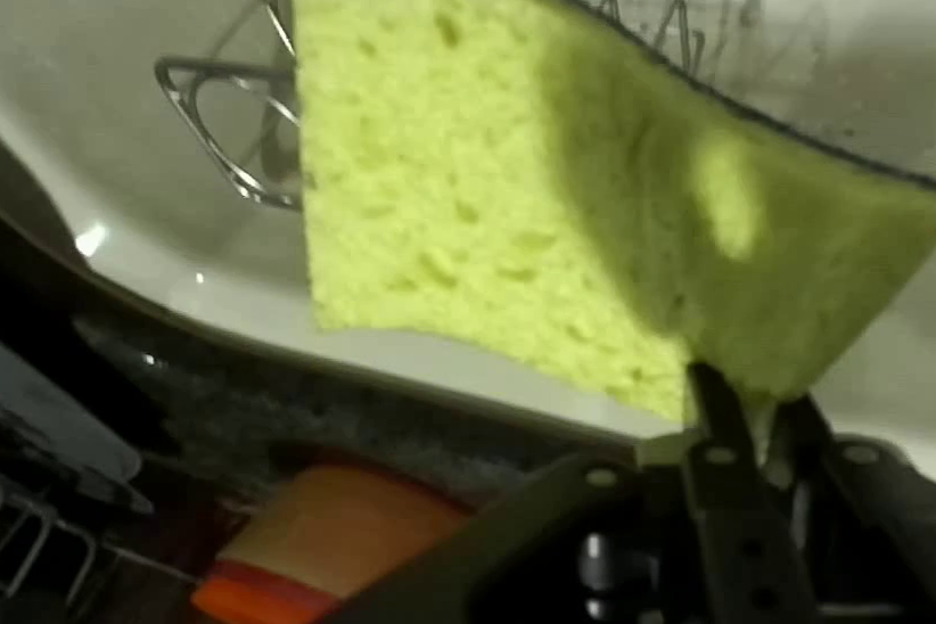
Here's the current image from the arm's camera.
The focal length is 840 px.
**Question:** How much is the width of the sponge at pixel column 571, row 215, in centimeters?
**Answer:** 7.0 centimeters.

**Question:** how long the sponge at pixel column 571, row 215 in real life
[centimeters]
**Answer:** 12.2 centimeters.

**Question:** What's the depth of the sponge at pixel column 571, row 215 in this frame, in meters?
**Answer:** 0.162 meters.

